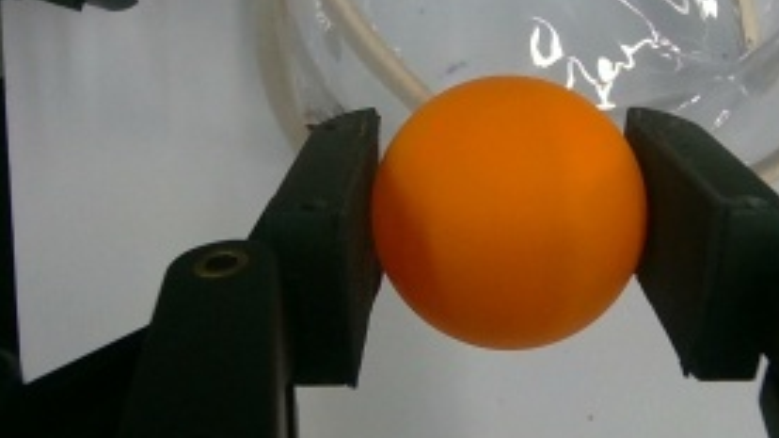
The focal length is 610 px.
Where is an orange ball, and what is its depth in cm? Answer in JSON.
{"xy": [506, 187], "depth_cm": 8.8}
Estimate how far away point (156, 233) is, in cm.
32.1
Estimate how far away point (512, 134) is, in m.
0.092
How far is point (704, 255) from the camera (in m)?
0.079
